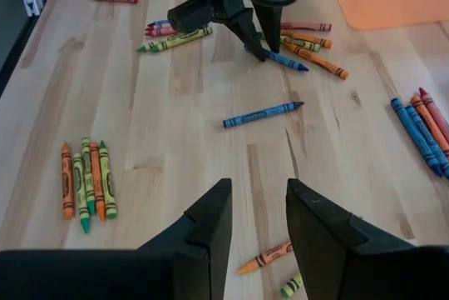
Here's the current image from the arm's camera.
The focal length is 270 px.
[request] whats the distance to the red crayon at (431, 107) from the gripper fingers
Report lengths in inches.
[reply] Close to 10.2 inches.
[request] Please say whether the blue crayon at (433, 163) lies to the right of the robot's hand. Reply YES or NO.
[reply] YES
[request] Check the distance from my fingertips to the orange wax crayon at (66, 150). Report lengths in inches.
[reply] Something like 10.8 inches.
